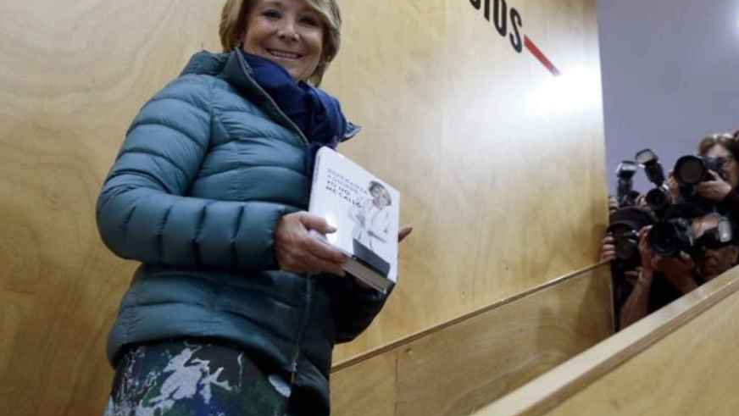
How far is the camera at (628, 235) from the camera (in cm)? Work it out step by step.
Opposite edges: (641, 208), (619, 270)
Physical size ≈ 24.8 cm
Size in pixels = √((641 - 619)² + (270 - 208)²) = 66 px
Focal length ≈ 710 px
Distance = focal length × physical size / size in pixels = 710 × 24.8 / 66 = 266.8 cm
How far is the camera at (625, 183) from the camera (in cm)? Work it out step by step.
Opposite edges: (626, 159), (623, 206)
Physical size ≈ 20.3 cm
Size in pixels = √((626 - 623)² + (206 - 159)²) = 47 px
Distance = focal length × physical size / size in pixels = 710 × 20.3 / 47 = 306.7 cm
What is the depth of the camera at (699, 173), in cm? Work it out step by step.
Opposite edges: (671, 175), (720, 175)
Physical size ≈ 15.6 cm
Size in pixels = 720 - 671 = 49 px
Distance = focal length × physical size / size in pixels = 710 × 15.6 / 49 = 226.0 cm
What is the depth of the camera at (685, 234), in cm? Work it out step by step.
Opposite edges: (648, 240), (732, 229)
Physical size ≈ 25.7 cm
Size in pixels = √((732 - 648)² + (240 - 229)²) = 85 px
Distance = focal length × physical size / size in pixels = 710 × 25.7 / 85 = 214.7 cm
